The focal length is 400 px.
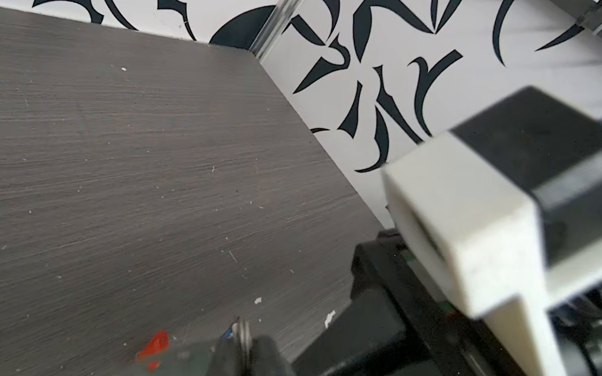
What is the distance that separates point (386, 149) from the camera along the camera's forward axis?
2.807ft

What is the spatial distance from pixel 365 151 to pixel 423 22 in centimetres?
26.6

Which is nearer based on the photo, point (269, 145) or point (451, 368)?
point (451, 368)

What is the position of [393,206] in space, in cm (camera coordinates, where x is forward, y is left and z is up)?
(12.2, -2.6, -0.4)

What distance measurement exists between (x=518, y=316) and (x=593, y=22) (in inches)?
26.30

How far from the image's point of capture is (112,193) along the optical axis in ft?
1.447

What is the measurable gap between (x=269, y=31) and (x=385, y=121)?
0.353 m

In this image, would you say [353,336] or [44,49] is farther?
[44,49]

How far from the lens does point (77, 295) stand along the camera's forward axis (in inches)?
13.85

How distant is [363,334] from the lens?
0.154m

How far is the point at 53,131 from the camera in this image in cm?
43.3

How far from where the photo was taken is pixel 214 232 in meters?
0.510

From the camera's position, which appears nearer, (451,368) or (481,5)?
(451,368)

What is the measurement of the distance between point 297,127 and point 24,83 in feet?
1.706

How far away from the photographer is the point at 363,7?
835 millimetres

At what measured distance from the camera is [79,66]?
52.5 centimetres

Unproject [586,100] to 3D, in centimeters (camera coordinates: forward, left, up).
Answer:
(66.3, -42.6, 12.9)
